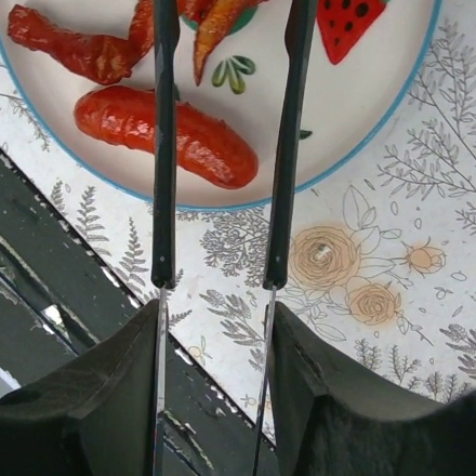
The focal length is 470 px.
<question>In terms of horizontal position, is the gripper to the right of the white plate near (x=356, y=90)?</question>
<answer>No.</answer>
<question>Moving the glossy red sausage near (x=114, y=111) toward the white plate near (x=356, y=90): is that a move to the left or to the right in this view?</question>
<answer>Right.</answer>
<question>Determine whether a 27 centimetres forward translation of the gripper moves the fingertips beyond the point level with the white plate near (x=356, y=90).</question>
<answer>Yes.</answer>
